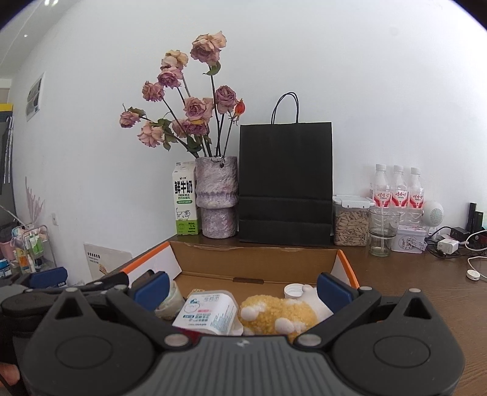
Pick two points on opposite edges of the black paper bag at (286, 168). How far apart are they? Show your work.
Physical size ~ 24.6 cm
Edges: (239, 168), (332, 169)
Size in pixels = sqrt((332 - 239)**2 + (169 - 168)**2) = 93 px
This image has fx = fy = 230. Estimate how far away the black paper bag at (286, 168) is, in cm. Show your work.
Depth = focal length * physical size / size in pixels = 230 * 24.6 / 93 = 60.8 cm
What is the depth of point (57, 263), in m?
1.275
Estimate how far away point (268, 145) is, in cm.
58.1
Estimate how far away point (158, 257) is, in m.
0.392
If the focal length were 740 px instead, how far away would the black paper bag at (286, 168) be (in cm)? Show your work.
Depth = focal length * physical size / size in pixels = 740 * 24.6 / 93 = 195.7 cm
